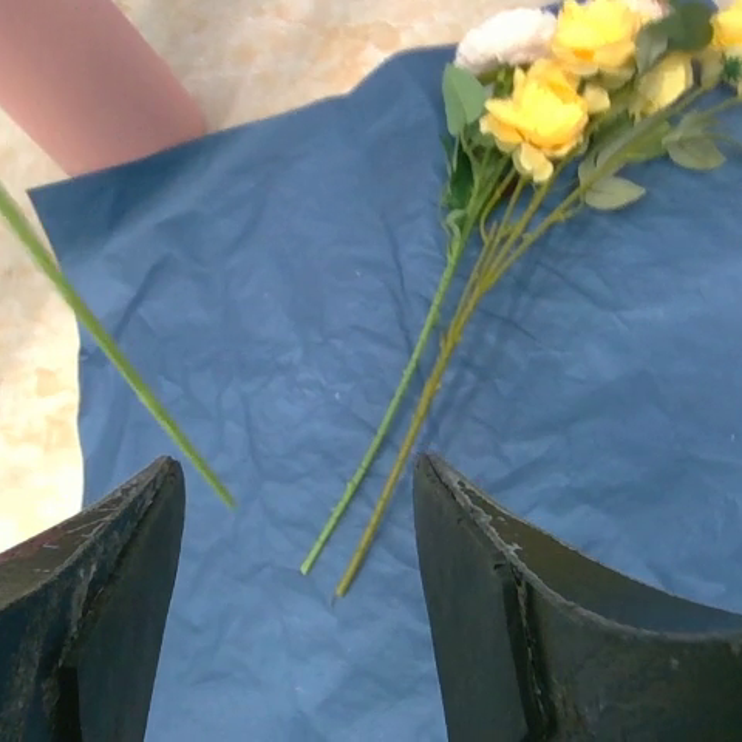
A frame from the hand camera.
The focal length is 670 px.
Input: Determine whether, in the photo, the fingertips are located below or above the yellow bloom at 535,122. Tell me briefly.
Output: The fingertips appear below the yellow bloom at 535,122 in the photo.
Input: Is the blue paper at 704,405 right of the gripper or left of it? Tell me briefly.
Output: Easy: right.
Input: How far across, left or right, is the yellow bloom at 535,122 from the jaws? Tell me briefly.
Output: Close to 13.5 centimetres right.
